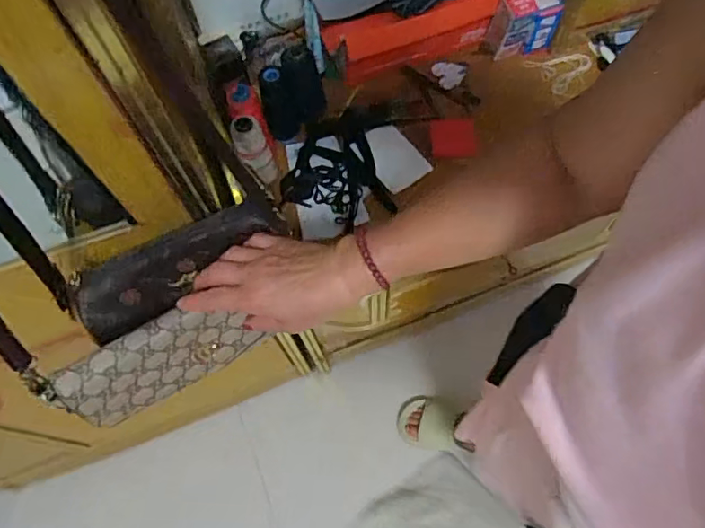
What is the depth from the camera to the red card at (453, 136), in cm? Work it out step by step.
Opposite edges: (429, 139), (477, 139)
Real span across the line of sight ≈ 6.8 cm
Span in the image = 477 - 429 = 48 px
Focal length ≈ 540 px
Distance = focal length · real span / span in the image = 540 · 6.8 / 48 = 76.5 cm
